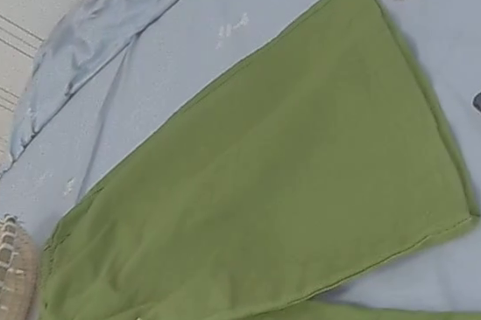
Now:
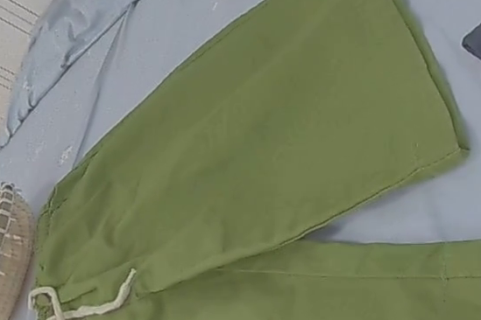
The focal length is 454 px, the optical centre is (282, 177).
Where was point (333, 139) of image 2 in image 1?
[341, 197]
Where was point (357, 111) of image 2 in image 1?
[366, 169]
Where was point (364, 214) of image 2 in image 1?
[374, 278]
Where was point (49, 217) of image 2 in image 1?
[53, 252]
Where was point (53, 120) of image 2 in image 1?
[56, 149]
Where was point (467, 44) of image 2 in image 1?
[478, 103]
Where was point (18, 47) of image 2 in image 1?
[22, 71]
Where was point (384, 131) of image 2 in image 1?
[393, 192]
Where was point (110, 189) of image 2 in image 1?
[115, 230]
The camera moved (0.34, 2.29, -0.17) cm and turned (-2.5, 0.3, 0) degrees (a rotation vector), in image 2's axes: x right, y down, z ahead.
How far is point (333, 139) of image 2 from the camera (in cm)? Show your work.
In image 1: (341, 197)
Lens distortion: small
Corrected for the turn = (341, 197) rotated by (2.5, -0.3, 0) degrees = (339, 177)
Parallax in y = 177 - 139 = 38 px
Pixels from centre = 177 - 177 = 0 px
Depth = (focal length * move down - pixels from centre * move ahead) / parallax = (454 * 2.29 - 0 * (-0.17)) / 38 = (1039.66 - 0) / 38 = 1039.66 / 38 = 27.4 cm
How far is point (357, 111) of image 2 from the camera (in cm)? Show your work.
In image 1: (366, 169)
Lens distortion: small
Corrected for the turn = (366, 169) rotated by (2.5, -0.3, 0) degrees = (364, 149)
Parallax in y = 149 - 111 = 38 px
Pixels from centre = 149 - 177 = -28 px
Depth = (focal length * move down - pixels from centre * move ahead) / parallax = (454 * 2.29 - (-28) * (-0.17)) / 38 = (1039.66 - 4.76) / 38 = 1034.9 / 38 = 27.2 cm
